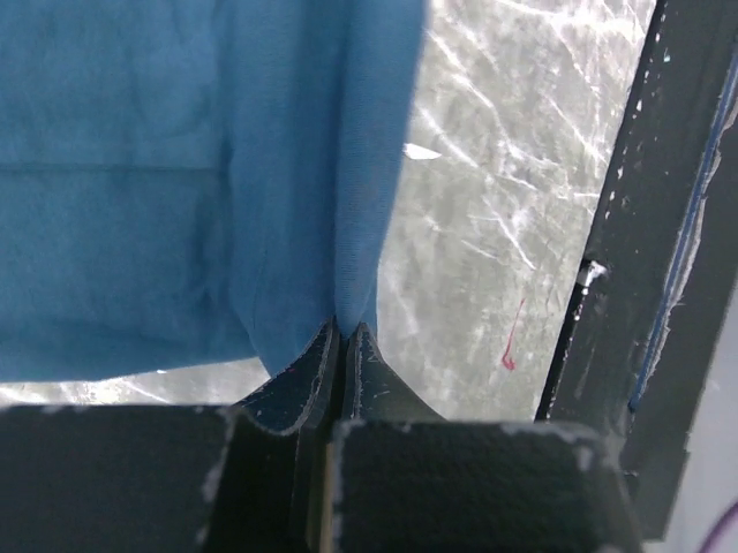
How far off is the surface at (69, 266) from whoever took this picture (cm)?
Somewhere near 17.1 cm.
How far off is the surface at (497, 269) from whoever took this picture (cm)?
Somewhere near 23.9 cm.
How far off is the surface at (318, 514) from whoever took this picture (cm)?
Somewhere near 6.7 cm.
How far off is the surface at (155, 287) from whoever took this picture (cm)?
Somewhere near 18.1 cm.
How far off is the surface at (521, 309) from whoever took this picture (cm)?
Somewhere near 24.8 cm.
